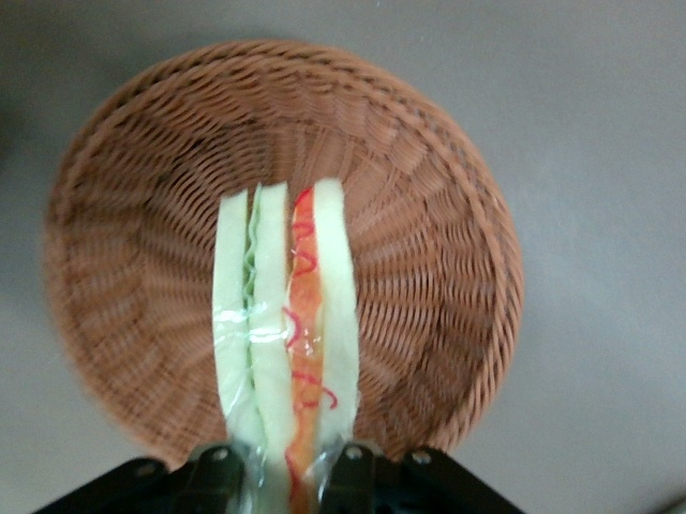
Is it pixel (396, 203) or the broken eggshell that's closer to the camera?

I can't tell, because I don't see any broken eggshell.

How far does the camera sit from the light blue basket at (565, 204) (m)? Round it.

I can't spot any light blue basket.

What's the camera depth reading for pixel (184, 492) (m)? Round it.

0.09 m

Find the sandwich. Give the pixel, then the depth in m.

(284, 344), 0.13 m

Which of pixel (210, 293) and pixel (308, 53) is the camera farther from?

Pixel (210, 293)

